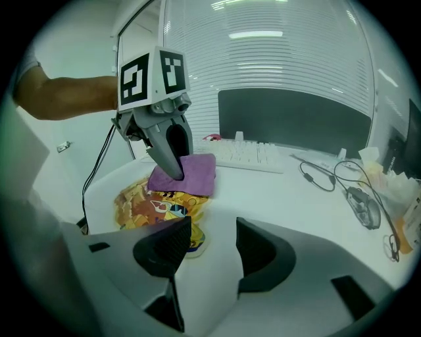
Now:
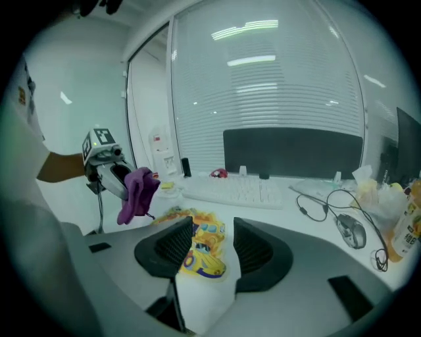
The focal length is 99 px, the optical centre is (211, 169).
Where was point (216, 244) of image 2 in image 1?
[196, 206]
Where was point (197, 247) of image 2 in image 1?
[172, 209]
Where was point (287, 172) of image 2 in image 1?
[288, 140]
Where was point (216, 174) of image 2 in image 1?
[208, 139]
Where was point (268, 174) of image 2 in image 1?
[267, 141]
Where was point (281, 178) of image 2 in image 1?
[282, 146]
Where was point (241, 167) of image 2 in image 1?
[237, 133]
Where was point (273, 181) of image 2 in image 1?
[273, 146]
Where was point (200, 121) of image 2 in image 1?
[193, 84]
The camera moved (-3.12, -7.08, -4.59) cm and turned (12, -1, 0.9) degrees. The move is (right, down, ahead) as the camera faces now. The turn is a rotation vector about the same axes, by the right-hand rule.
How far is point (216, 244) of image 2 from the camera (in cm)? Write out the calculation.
In image 1: (196, 206)
Lens distortion: too large to triangulate
Depth ≈ 18.9 cm
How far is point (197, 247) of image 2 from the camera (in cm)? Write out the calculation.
In image 1: (172, 209)
Lens distortion: too large to triangulate
Depth ≈ 18.5 cm
